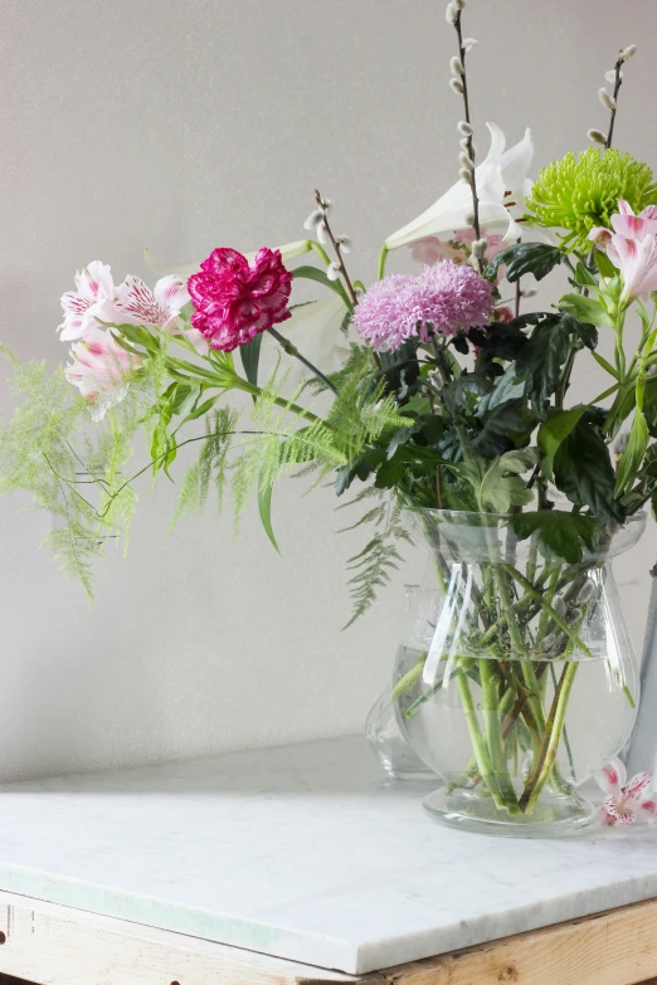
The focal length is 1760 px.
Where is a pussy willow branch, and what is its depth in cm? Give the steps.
Location: (467, 121)
Endpoints: (460, 10), (480, 269)
Span in pixels = √((480 − 460)² + (269 − 10)²) = 260 px
Physical span ≈ 19.6 cm
Distance = focal length × physical span ÷ span in pixels = 1760 × 19.6 ÷ 260 = 132.7 cm
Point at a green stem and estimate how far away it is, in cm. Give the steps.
Location: (496, 734)
Endpoints: (482, 657), (509, 813)
Span in pixels = √((509 − 482)² + (813 − 657)²) = 158 px
Physical span ≈ 12.2 cm
Distance = focal length × physical span ÷ span in pixels = 1760 × 12.2 ÷ 158 = 135.9 cm
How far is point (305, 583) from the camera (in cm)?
172.9
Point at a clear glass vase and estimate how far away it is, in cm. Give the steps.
Location: (515, 673)
Endpoints: (507, 517), (517, 834)
Span in pixels = √((517 − 507)² + (834 − 517)²) = 317 px
Physical span ≈ 24.6 cm
Distance = focal length × physical span ÷ span in pixels = 1760 × 24.6 ÷ 317 = 136.6 cm
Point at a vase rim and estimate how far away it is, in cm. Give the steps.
Location: (509, 516)
Endpoints: (405, 508), (645, 518)
Span in pixels = √((645 − 405)² + (518 − 508)²) = 240 px
Physical span ≈ 18.5 cm
Distance = focal length × physical span ÷ span in pixels = 1760 × 18.5 ÷ 240 = 135.7 cm
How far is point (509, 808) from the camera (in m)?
1.36
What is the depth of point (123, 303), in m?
1.28
